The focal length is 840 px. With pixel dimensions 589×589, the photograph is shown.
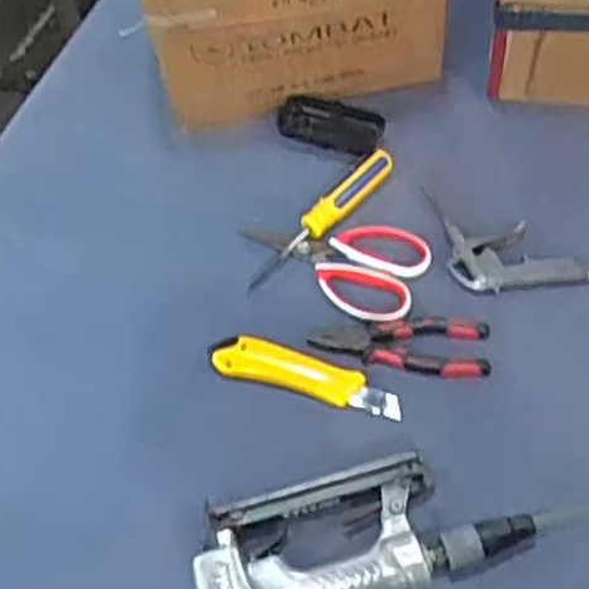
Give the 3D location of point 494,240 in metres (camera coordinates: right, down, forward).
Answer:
(0.185, -0.051, 0.792)

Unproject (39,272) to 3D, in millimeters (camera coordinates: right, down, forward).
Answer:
(-248, -21, 809)

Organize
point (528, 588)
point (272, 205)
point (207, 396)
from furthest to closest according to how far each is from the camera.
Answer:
point (272, 205), point (207, 396), point (528, 588)

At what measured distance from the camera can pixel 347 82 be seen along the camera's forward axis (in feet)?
2.90

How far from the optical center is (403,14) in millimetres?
799

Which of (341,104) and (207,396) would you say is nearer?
(207,396)

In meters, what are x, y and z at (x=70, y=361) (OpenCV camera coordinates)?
(-0.202, 0.060, 0.756)

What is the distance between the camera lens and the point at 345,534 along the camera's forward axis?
0.67 m

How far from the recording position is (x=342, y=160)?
86.7cm

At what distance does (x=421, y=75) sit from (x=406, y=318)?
28.3 centimetres

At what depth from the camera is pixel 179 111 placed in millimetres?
914

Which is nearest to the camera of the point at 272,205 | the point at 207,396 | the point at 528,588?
the point at 528,588

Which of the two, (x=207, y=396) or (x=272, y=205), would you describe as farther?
(x=272, y=205)

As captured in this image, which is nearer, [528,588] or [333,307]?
[528,588]

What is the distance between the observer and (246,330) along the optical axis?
30.28 inches

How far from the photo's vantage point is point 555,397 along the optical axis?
72.3 centimetres

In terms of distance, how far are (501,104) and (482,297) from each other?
230mm

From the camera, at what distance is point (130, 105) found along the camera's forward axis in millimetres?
930

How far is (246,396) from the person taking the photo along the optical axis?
2.458ft

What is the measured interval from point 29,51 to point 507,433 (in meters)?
1.98

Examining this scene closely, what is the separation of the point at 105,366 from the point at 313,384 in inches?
7.38

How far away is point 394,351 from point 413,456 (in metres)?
0.10

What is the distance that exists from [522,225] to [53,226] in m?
0.48
